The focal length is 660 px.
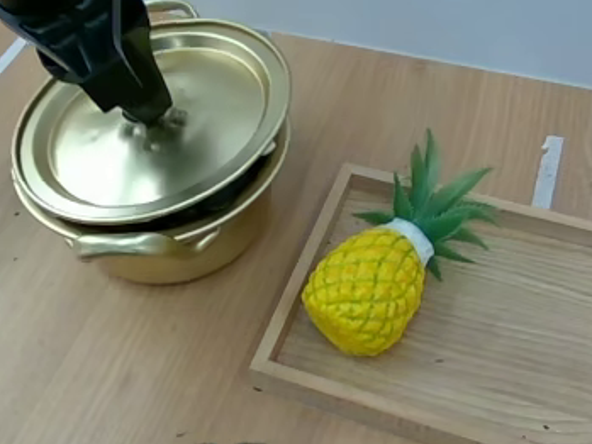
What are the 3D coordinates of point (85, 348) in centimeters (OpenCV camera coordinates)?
(-12.6, 7.6, 39.2)

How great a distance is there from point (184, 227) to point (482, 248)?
18.4 centimetres

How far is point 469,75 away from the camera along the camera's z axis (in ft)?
1.713

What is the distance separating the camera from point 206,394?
36.8 cm

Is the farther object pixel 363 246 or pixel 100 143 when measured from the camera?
pixel 100 143

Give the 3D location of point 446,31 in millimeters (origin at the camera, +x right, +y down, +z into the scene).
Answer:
(114, -143, 514)

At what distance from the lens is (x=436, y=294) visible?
39.0cm

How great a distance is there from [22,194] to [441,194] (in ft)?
0.777

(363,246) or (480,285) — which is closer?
(363,246)

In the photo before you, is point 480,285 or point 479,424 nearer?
point 479,424

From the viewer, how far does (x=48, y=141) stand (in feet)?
1.328

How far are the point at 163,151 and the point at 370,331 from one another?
15.5cm

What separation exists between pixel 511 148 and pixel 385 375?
0.204 meters

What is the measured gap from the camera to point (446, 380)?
0.354 m

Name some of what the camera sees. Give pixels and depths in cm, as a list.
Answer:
- shallow wooden tray (570, 343): 36.3 cm
- pot (155, 231): 34.6 cm
- yellow toy pineapple (370, 292): 32.8 cm

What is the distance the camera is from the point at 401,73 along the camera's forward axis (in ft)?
1.736

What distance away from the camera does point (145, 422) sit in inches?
14.15

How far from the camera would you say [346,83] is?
52.6 cm
